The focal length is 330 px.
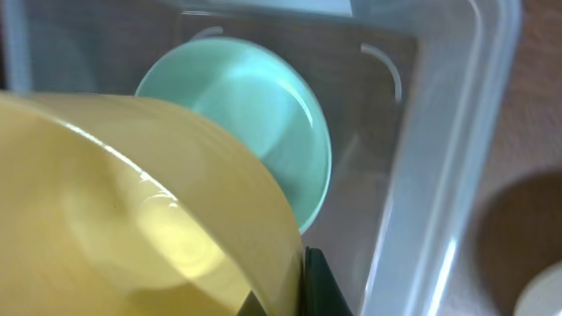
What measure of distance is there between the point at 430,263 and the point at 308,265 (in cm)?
16.5

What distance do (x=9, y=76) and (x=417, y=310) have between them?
1.222 ft

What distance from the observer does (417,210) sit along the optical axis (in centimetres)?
20.5

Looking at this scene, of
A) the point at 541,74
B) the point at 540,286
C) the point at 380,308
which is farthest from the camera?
the point at 380,308

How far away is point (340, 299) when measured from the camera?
0.07 m

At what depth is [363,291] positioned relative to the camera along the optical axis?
22.9 centimetres

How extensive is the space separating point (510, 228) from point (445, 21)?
129mm

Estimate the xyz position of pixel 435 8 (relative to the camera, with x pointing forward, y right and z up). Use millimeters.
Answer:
(176, 87, 84)

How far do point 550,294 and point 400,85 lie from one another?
0.14 meters

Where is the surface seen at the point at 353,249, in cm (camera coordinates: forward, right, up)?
(22.4, 5.1, -6.3)

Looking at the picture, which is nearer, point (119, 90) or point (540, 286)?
point (540, 286)

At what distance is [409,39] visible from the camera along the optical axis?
18.3 cm

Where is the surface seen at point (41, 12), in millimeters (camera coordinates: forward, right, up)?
(253, -187, 114)

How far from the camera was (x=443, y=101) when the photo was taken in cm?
18.6

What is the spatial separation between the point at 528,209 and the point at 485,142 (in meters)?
0.05

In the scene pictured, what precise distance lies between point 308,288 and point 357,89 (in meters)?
0.15

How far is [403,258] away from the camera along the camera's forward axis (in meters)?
0.21

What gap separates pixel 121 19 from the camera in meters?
0.23

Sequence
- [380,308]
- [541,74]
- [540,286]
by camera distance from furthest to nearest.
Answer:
[380,308] > [540,286] > [541,74]

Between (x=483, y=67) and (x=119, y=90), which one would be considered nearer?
(x=483, y=67)

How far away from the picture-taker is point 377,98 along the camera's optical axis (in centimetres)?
19.6

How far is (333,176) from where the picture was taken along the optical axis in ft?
0.71

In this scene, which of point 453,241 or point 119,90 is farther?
point 119,90
